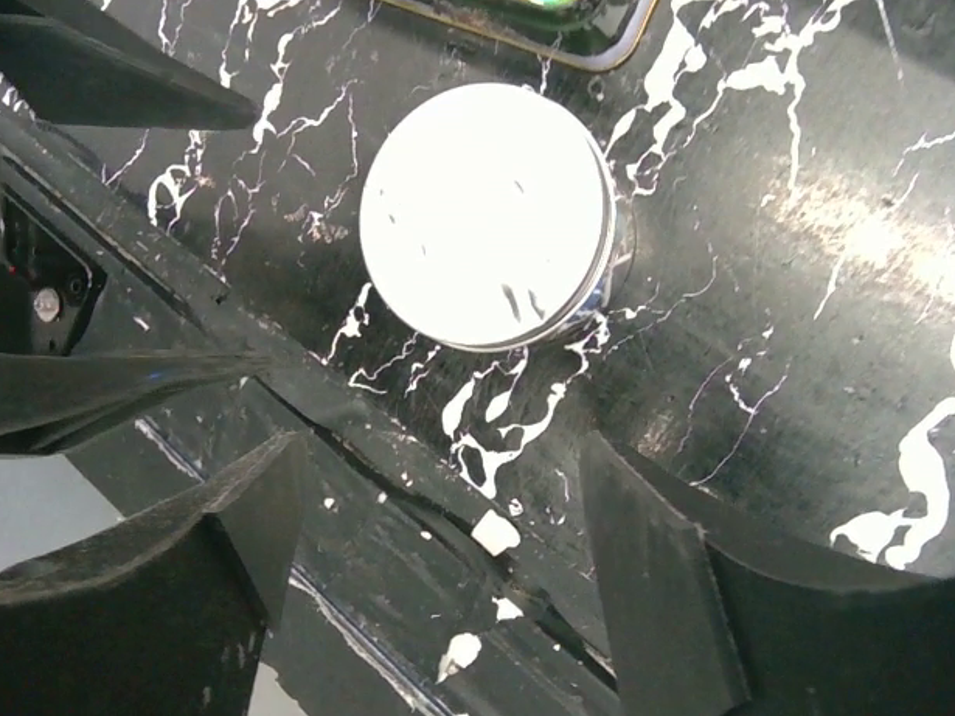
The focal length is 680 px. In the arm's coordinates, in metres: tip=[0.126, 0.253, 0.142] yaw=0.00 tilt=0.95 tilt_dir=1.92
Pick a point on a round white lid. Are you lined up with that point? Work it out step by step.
Round white lid: at (485, 205)
Where the gripper would land if it went straight down: (587, 406)
Gap right in the picture ≈ -0.014 m
Gap up in the picture ≈ 0.067 m
Picture right, in the arm's axes = (cos(yaw), sin(yaw)) = (cos(0.00), sin(0.00)) = (1.000, 0.000)
Picture up, in the arm's axes = (-sin(yaw), cos(yaw)) = (0.000, 1.000)
Move = gap right · picture right + gap up · picture up = -0.014 · (1.000, 0.000) + 0.067 · (0.000, 1.000) = (-0.014, 0.067) m
Target = tip + move = (0.126, 0.253) + (-0.014, 0.067) = (0.112, 0.320) m
Distance to move = √((-0.014)² + 0.067²) = 0.068 m
Lined up (within 0.02 m)? 0.068 ≥ 0.02, so no
